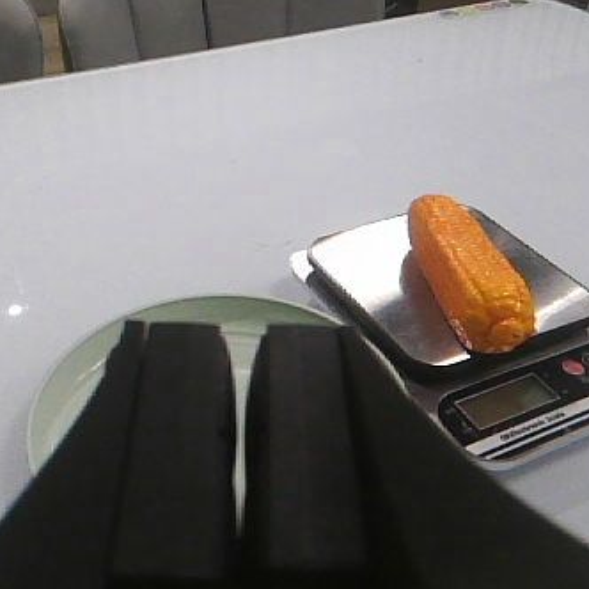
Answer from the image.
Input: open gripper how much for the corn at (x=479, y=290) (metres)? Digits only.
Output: 0.042
